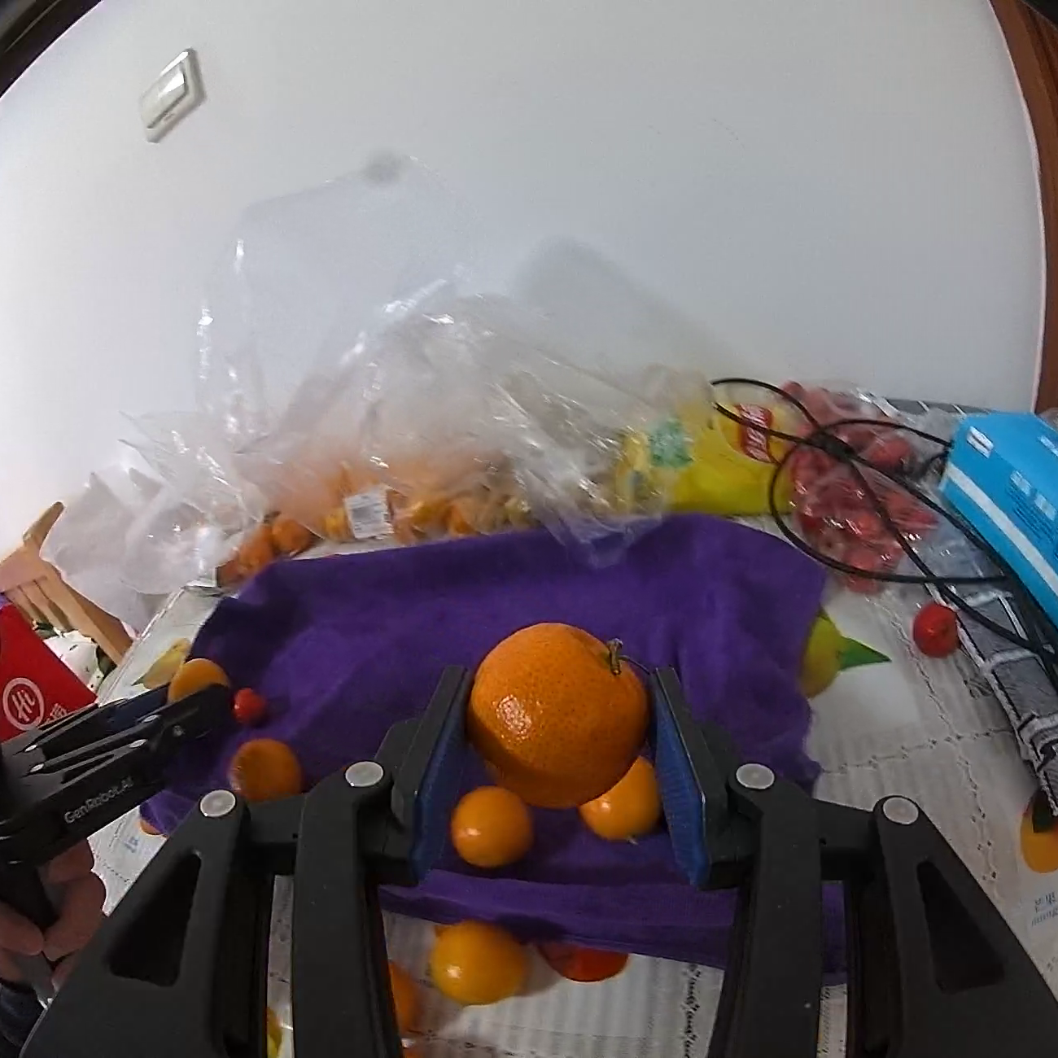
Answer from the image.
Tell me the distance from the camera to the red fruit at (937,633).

~19.4 centimeters

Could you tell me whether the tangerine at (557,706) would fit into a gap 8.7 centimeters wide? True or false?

True

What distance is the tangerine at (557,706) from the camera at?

~10.0 centimeters

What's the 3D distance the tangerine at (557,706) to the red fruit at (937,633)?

~20.9 centimeters

